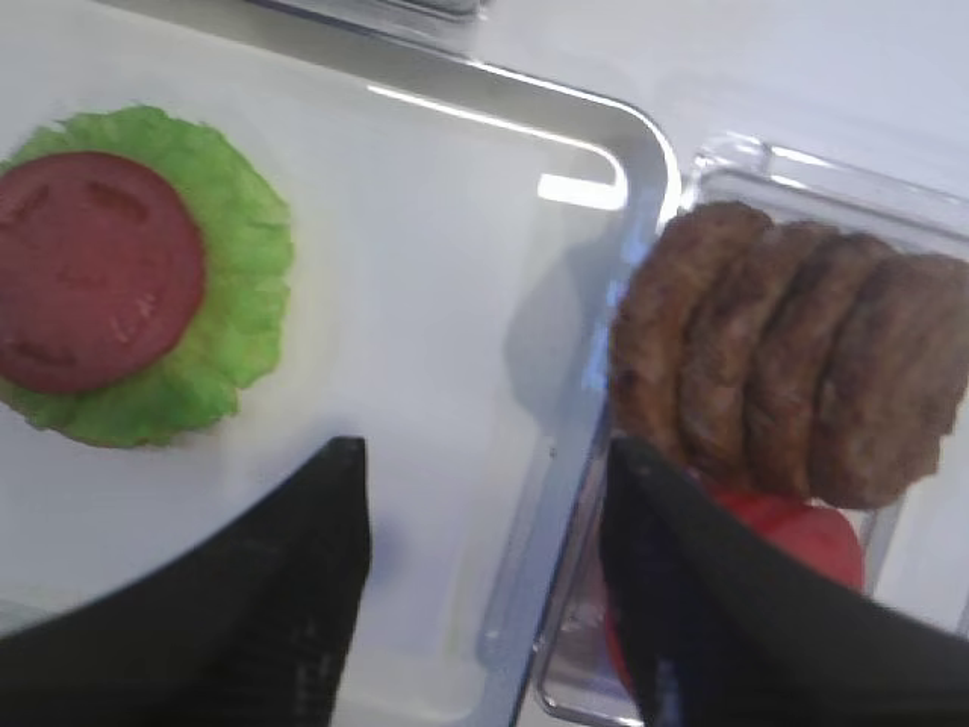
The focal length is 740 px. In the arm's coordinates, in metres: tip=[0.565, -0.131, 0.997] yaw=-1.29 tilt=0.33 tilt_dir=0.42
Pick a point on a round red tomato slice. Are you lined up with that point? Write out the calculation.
Round red tomato slice: at (102, 256)
Spot straight below the gripper: (505, 403)
Gap right in the picture ≈ -0.129 m
Gap up in the picture ≈ 0.053 m
Picture right, in the arm's axes = (cos(yaw), sin(yaw)) = (cos(-1.29), sin(-1.29)) = (0.277, -0.961)
Picture up, in the arm's axes = (-sin(yaw), cos(yaw)) = (0.961, 0.277)
Move = gap right × picture right + gap up × picture up = -0.129 × (0.277, -0.961) + 0.053 × (0.961, 0.277) = (0.015, 0.139) m
New position = tip + move = (0.565, -0.131) + (0.015, 0.139) = (0.580, 0.008) m
Distance to move = √(0.015² + 0.139²) = 0.140 m
Lined up (within 0.02 m)? 0.140 ≥ 0.02, so no
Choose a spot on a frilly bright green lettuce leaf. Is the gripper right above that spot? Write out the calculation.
Frilly bright green lettuce leaf: at (227, 349)
Spot straight below the gripper: (505, 403)
Gap right in the picture ≈ -0.098 m
Gap up in the picture ≈ 0.022 m
Picture right, in the arm's axes = (cos(yaw), sin(yaw)) = (cos(-1.29), sin(-1.29)) = (0.277, -0.961)
Picture up, in the arm's axes = (-sin(yaw), cos(yaw)) = (0.961, 0.277)
Move = gap right × picture right + gap up × picture up = -0.098 × (0.277, -0.961) + 0.022 × (0.961, 0.277) = (-0.006, 0.100) m
New position = tip + move = (0.565, -0.131) + (-0.006, 0.100) = (0.559, -0.031) m
Distance to move = √((-0.006)² + 0.100²) = 0.100 m
Lined up (within 0.02 m)? 0.100 ≥ 0.02, so no
